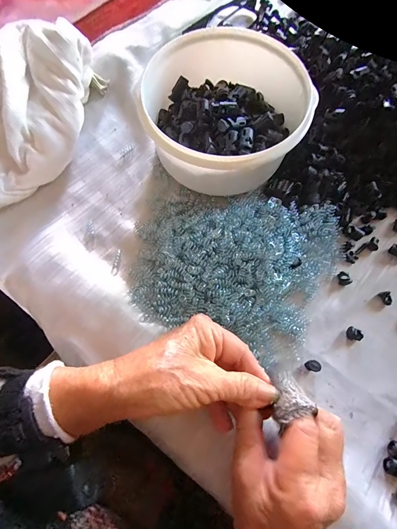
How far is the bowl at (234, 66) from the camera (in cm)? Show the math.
Endpoints: (136, 104), (318, 104)
Actual span ≈ 18.7 cm
Apparent span = 318 - 136 = 182 px
Focal length ≈ 290 px
Depth = focal length · actual span / apparent span = 290 · 18.7 / 182 = 29.8 cm
